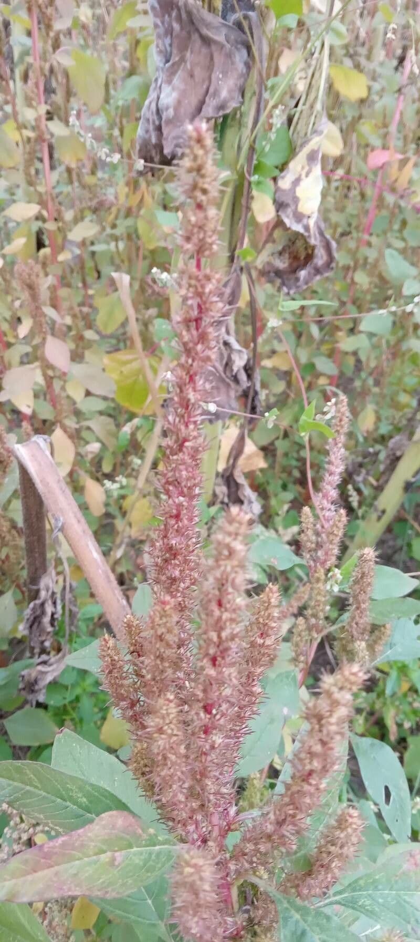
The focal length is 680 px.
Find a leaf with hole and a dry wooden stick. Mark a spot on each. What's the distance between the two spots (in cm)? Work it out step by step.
Leaf with hole: pixel (385, 784), depth ≈ 41.7 cm
Dry wooden stick: pixel (69, 527), depth ≈ 42.8 cm
Offset across the image ≈ 25.0 cm
Depth offset = 42.8 - 41.7 = 1.1 cm
Total distance = √(offset across the image² + depth offset²) = √(25.0² + 1.1²) = 25.0 cm
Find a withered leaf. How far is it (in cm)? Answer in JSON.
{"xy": [301, 221], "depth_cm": 48.1}
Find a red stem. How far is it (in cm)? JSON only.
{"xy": [390, 145], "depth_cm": 77.3}
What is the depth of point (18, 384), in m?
0.558
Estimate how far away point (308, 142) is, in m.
0.453
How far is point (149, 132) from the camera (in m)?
0.471
